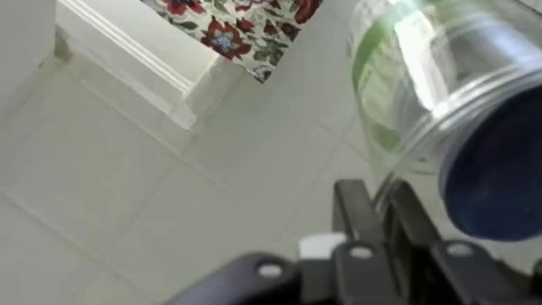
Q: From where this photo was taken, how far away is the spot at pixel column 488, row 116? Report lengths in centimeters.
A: 16.0 centimeters.
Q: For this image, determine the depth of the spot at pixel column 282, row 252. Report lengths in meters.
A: 0.566 meters.
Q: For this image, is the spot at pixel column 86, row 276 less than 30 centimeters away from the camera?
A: No.
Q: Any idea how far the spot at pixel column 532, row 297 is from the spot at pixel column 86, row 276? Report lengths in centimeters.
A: 44.5 centimeters.
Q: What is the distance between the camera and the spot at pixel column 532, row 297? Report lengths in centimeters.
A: 10.7 centimeters.
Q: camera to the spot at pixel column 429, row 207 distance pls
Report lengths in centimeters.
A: 17.2 centimeters.
